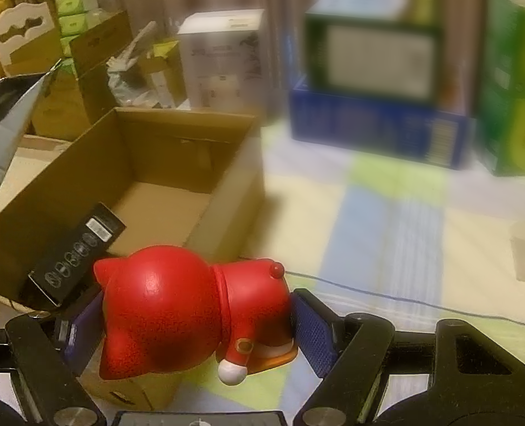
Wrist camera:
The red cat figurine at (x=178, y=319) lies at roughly 11.2 cm from the camera.
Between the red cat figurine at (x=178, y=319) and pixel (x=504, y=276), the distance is 46.3 cm.
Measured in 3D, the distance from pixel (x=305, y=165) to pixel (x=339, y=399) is 58.1 cm.
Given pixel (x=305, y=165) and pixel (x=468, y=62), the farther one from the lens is pixel (x=468, y=62).
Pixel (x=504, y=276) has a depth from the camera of 44.7 cm.
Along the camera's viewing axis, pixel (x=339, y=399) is 6.6 cm out.
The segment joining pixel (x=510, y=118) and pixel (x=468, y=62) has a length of 102.0 cm.
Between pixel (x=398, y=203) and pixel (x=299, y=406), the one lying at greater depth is pixel (x=398, y=203).
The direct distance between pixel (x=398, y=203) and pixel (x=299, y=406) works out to 31.3 cm.
